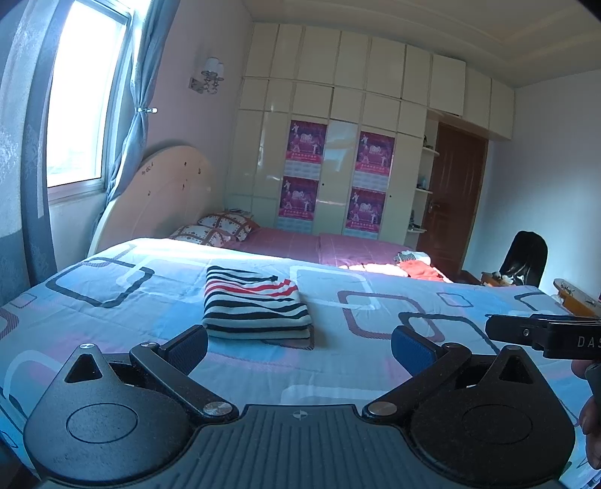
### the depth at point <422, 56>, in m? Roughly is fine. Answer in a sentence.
Point <422, 56> sits 2.43 metres from the camera.

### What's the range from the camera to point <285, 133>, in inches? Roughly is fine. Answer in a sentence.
The camera is separated from point <285, 133> by 112 inches.

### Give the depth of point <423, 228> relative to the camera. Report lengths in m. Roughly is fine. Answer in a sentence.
Looking through the camera, point <423, 228> is about 3.63 metres away.

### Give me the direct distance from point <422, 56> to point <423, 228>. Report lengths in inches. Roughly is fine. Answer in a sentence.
Going straight from point <422, 56> to point <423, 228> covers 90 inches.

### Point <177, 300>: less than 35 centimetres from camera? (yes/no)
no

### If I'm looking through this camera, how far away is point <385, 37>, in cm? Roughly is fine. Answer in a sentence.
Point <385, 37> appears at a camera distance of 239 centimetres.

